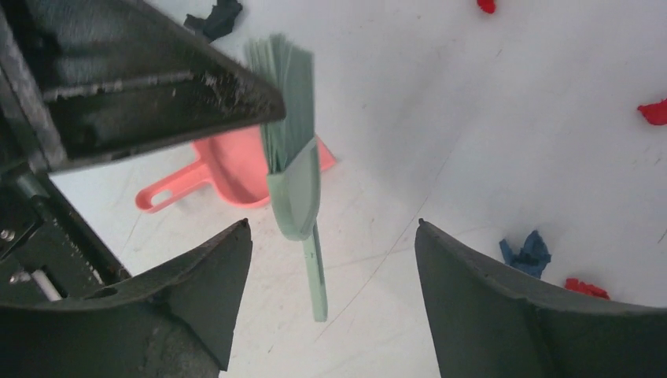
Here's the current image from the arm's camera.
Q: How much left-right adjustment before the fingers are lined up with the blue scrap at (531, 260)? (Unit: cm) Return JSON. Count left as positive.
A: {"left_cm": -17.6}
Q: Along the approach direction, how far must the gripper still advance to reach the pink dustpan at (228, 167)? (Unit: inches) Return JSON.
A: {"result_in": 7.5}
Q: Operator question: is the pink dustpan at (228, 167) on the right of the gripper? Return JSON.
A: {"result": false}
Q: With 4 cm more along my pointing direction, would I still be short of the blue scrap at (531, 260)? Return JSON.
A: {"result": true}
